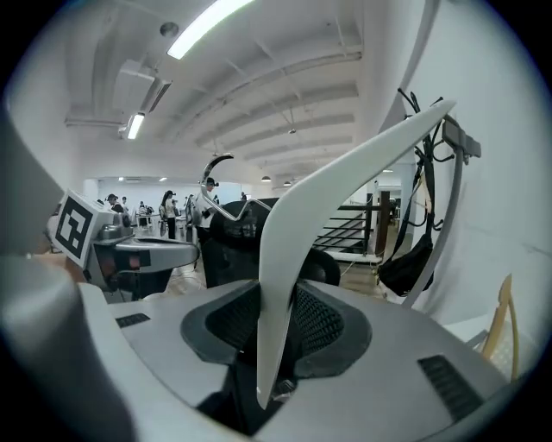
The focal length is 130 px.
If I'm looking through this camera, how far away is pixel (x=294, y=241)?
It's roughly 10 centimeters from the lens.
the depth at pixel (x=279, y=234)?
The depth is 10 centimeters.
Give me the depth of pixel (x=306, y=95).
Depth: 230 centimeters.
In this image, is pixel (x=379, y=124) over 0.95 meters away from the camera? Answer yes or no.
yes
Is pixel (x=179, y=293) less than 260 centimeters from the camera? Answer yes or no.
yes
